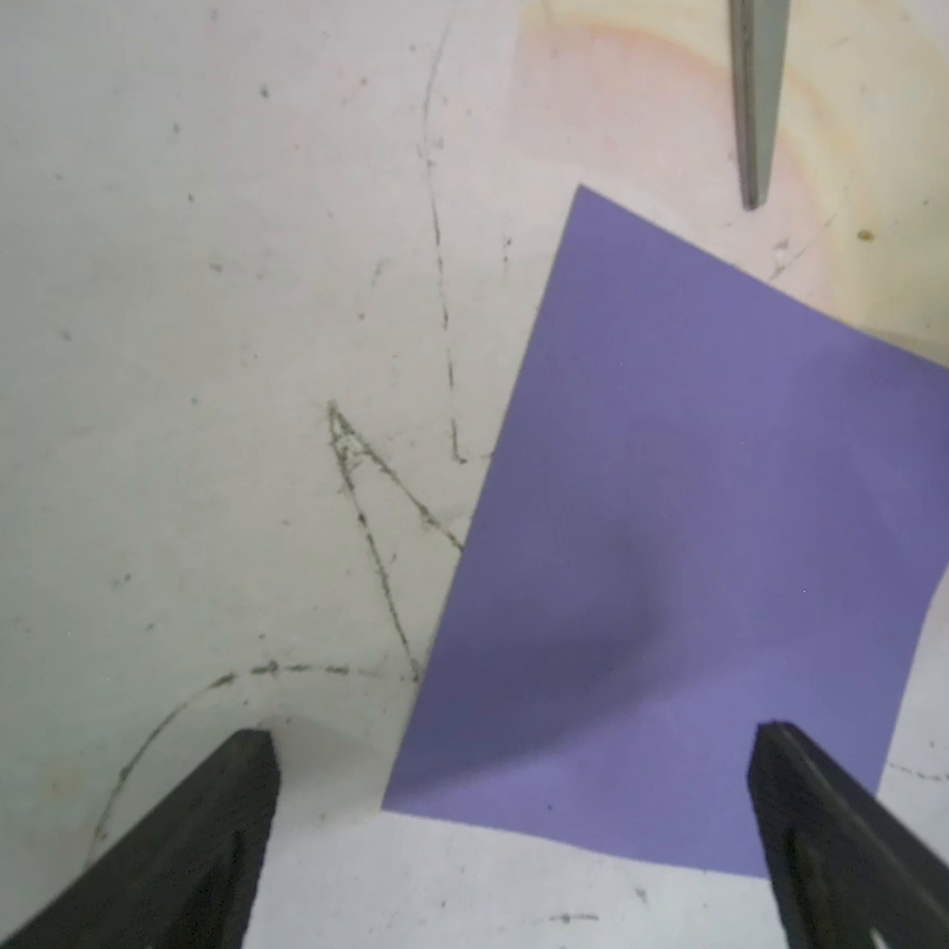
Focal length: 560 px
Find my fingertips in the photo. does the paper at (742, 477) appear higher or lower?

The paper at (742, 477) is higher in the photo.

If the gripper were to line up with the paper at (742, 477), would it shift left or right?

Right for the paper at (742, 477).

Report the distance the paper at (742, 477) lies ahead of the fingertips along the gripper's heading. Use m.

Roughly 0.041 m.

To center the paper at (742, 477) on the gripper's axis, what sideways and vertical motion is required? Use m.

Move 0.049 m to the right and 0.028 m up.

